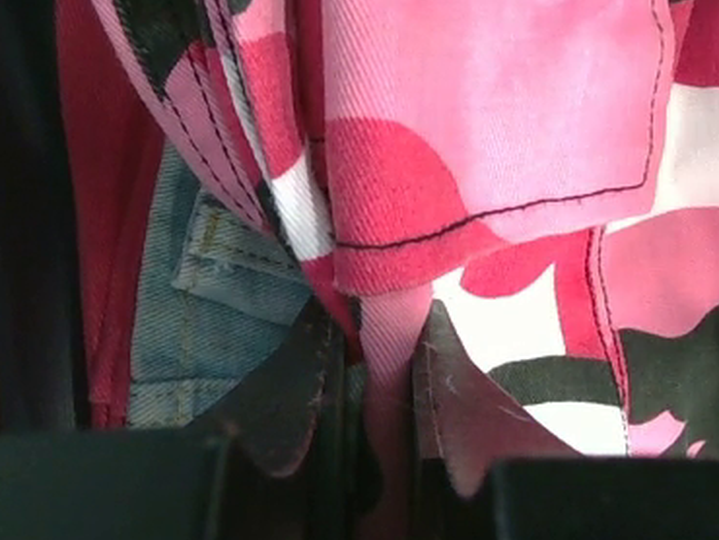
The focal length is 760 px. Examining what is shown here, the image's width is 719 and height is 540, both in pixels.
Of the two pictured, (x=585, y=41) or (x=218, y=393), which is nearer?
(x=585, y=41)

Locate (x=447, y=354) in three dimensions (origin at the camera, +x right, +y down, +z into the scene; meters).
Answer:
(0.013, 0.012, 0.110)

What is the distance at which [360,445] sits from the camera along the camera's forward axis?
0.114 meters

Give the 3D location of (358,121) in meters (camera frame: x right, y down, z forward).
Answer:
(0.000, -0.021, 0.108)

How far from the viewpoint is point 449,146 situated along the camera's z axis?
12.3 cm

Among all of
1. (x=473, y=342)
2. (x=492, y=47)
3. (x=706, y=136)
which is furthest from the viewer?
(x=706, y=136)

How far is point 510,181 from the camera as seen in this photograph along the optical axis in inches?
5.39

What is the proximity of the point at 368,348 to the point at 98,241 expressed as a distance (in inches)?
4.14

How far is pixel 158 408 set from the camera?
0.604 feet

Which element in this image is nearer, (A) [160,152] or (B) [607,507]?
(B) [607,507]

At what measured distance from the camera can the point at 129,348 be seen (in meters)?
0.187

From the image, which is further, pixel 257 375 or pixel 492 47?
pixel 492 47

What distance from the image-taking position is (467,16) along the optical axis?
0.126 meters

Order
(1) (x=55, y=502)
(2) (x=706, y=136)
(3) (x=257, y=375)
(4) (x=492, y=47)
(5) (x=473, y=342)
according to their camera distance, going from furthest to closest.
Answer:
(2) (x=706, y=136), (5) (x=473, y=342), (4) (x=492, y=47), (3) (x=257, y=375), (1) (x=55, y=502)

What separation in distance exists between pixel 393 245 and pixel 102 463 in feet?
0.263

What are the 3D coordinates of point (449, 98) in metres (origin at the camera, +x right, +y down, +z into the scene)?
(0.015, -0.028, 0.123)

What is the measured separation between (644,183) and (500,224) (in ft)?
0.182

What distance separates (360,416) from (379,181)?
0.115 ft

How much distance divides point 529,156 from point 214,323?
0.090 m

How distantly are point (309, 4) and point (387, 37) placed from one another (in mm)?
13

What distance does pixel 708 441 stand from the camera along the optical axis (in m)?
0.199

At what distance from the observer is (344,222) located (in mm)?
111

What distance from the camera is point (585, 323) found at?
0.601ft
